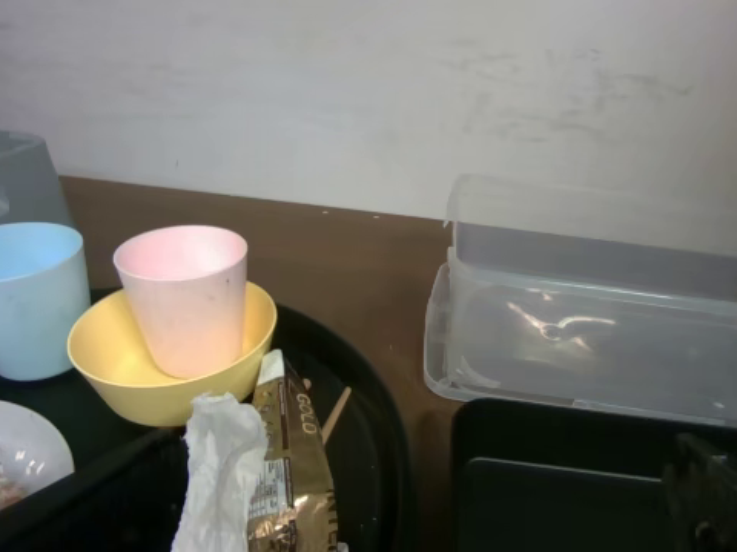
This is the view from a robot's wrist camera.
The lateral shift required before the jaws line up with the pink cup @ (178, 262) is 0.164 m to the left.
Counting only the direction the gripper points, the white napkin @ (228, 436) is ahead of the jaw tips by 0.098 m.
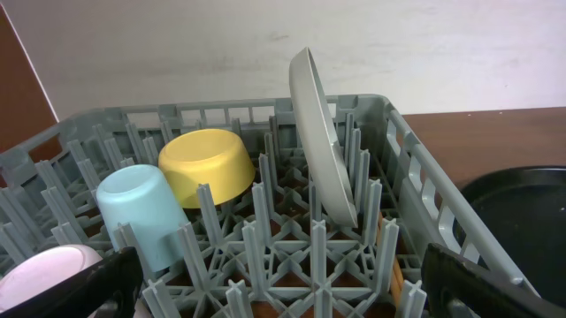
The lateral shift required before the jaws line up with the yellow bowl @ (205, 157) is 0.084 m to the left.
Counting only the direction the gripper points, the shallow black tray @ (516, 197) is ahead of the jaw tips by 0.230 m.
